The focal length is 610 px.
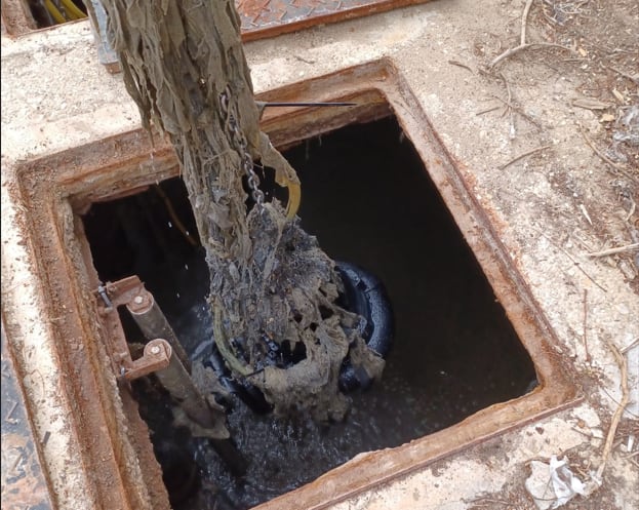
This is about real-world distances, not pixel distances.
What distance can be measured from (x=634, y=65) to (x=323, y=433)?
216cm

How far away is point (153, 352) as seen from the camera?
2.03 m

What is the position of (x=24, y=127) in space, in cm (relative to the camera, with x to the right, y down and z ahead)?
(-117, -51, 241)

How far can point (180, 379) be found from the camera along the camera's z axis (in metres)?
2.26

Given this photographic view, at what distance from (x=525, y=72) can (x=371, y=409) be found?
1776mm

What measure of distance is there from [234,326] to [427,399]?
4.25ft

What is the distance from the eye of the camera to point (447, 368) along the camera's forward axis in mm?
3336

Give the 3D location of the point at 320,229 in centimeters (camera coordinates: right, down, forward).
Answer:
(1, -16, 379)

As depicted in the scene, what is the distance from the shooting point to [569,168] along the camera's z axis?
2.26 metres

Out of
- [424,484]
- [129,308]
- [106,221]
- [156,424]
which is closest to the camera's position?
[424,484]

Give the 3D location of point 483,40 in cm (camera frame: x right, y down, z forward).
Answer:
(71, -93, 263)

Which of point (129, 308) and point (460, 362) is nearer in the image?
point (129, 308)

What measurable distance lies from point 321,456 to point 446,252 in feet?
4.70

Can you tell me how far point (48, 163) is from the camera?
234 centimetres

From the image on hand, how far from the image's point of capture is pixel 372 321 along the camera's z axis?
9.32 feet

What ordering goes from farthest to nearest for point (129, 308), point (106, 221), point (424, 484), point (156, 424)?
point (106, 221) > point (156, 424) > point (129, 308) > point (424, 484)

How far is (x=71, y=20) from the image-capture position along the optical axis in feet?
10.7

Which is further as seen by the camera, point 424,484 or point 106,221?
point 106,221

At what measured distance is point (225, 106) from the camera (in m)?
1.63

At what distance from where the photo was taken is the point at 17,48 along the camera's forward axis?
264 cm

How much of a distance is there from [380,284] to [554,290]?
3.63 ft

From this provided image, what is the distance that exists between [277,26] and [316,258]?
40.4 inches

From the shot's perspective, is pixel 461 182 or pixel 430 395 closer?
pixel 461 182
